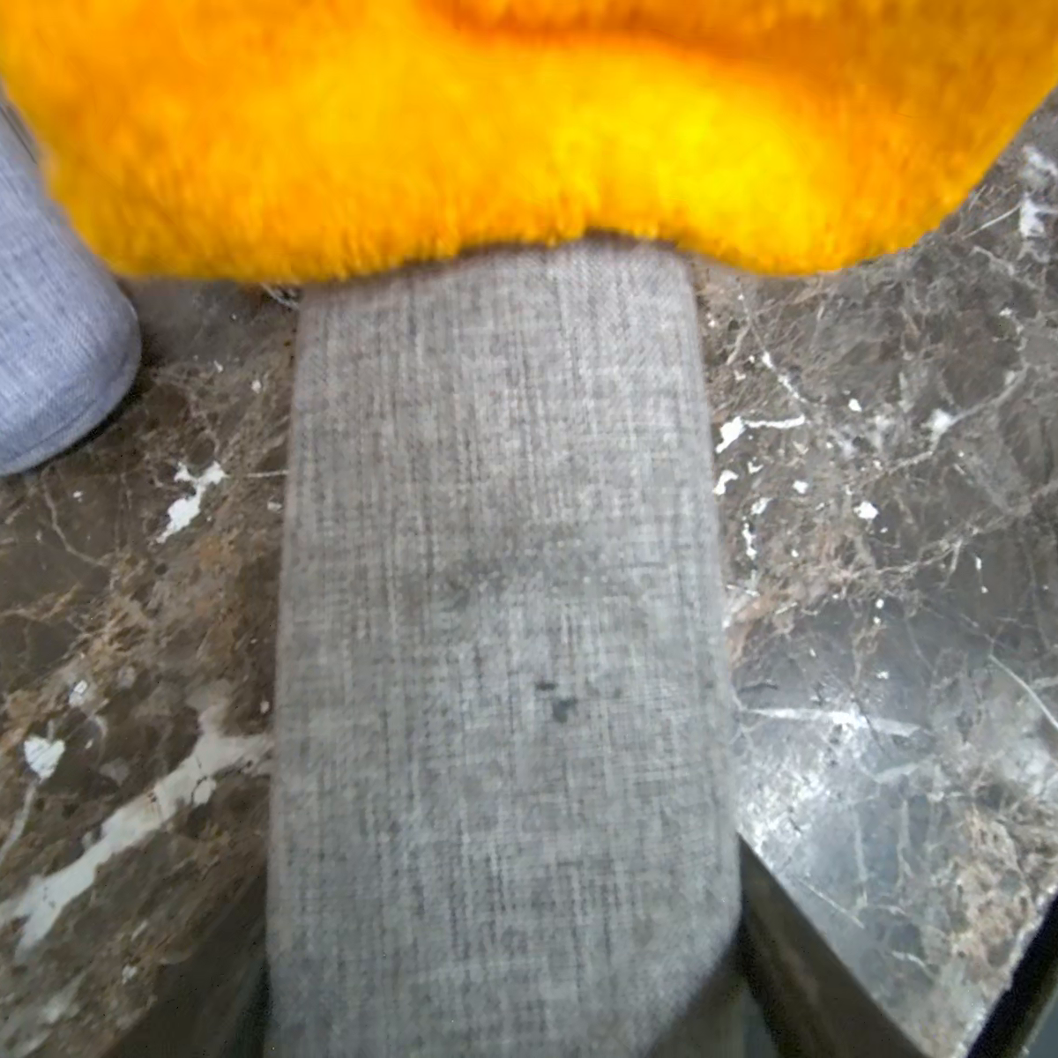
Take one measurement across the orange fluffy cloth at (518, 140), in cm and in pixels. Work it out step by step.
Real span ≈ 10.0 cm
Edges: (38, 140), (1008, 140)
Span in the image = 1008 - 38 = 970 px
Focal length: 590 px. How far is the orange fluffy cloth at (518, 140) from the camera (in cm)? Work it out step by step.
Distance from the camera = focal length × real span / span in the image = 590 × 10.0 / 970 = 6.1 cm
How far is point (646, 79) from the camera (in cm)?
6.3
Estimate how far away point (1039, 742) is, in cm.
15.4
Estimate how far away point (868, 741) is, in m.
0.152
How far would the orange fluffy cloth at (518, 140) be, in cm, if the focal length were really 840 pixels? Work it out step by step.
Distance from the camera = focal length × real span / span in the image = 840 × 10.0 / 970 = 8.7 cm
